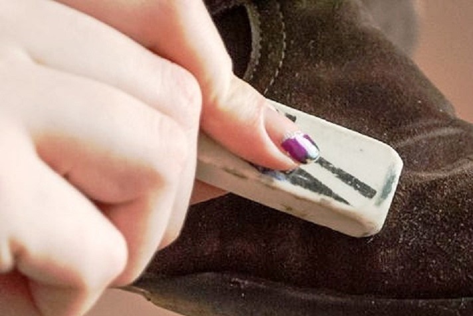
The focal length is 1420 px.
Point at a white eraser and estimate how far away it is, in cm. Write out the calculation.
Pixel: (319, 182)
Edge pixels: (198, 164), (395, 186)
Size in the image = sqrt((395 - 198)**2 + (186 - 164)**2) = 198 px
Real size ~ 4.6 cm
Depth = focal length * real size / size in the image = 1420 * 4.6 / 198 = 33.0 cm
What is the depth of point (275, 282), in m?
0.351
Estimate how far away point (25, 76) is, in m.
0.258
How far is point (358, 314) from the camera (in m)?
0.343
